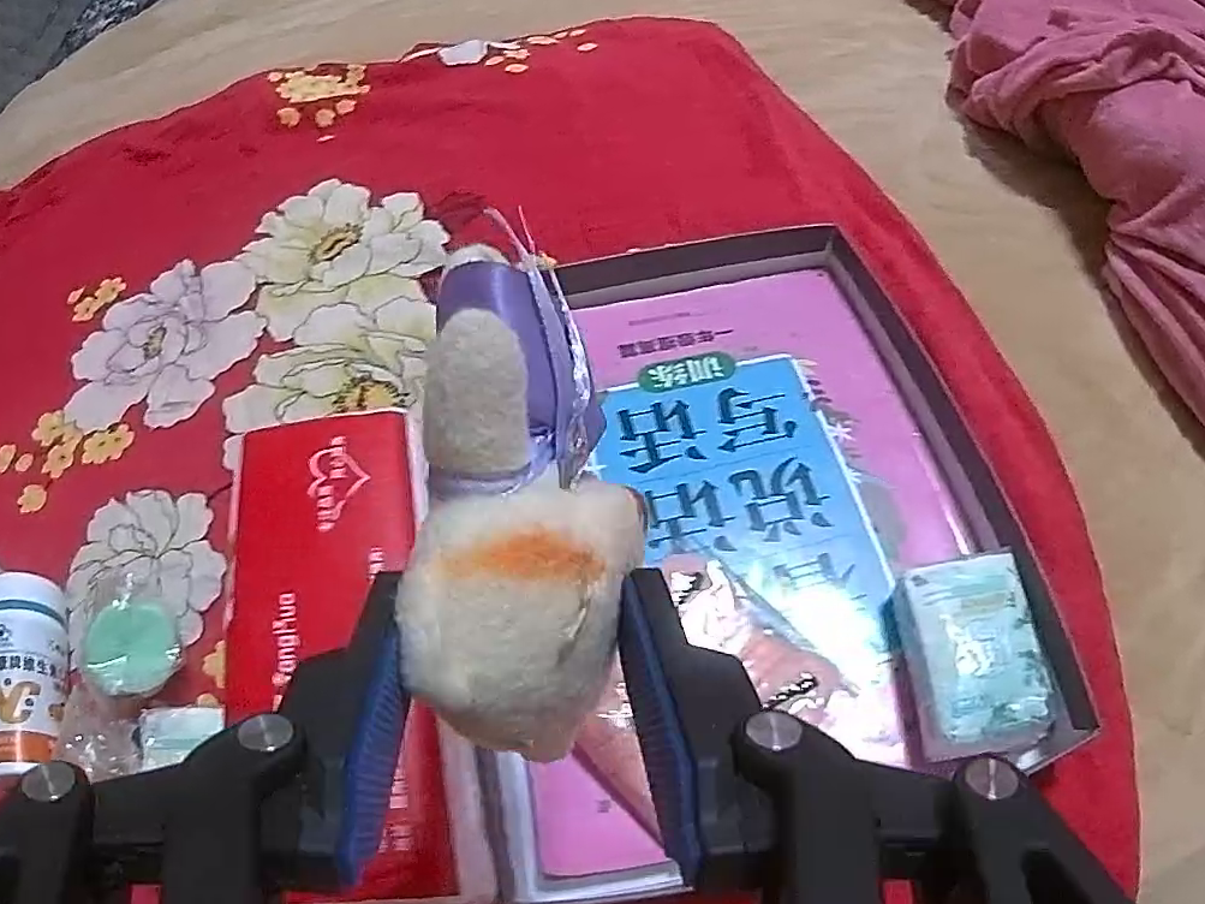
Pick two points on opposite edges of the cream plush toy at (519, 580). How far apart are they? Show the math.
True span ~ 7.4 cm
Edges: (497, 750), (552, 328)
Span in the image = sqrt((552 - 497)**2 + (750 - 328)**2) = 426 px
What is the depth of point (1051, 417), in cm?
32.0
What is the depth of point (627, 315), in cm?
39.8
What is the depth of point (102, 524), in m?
0.359
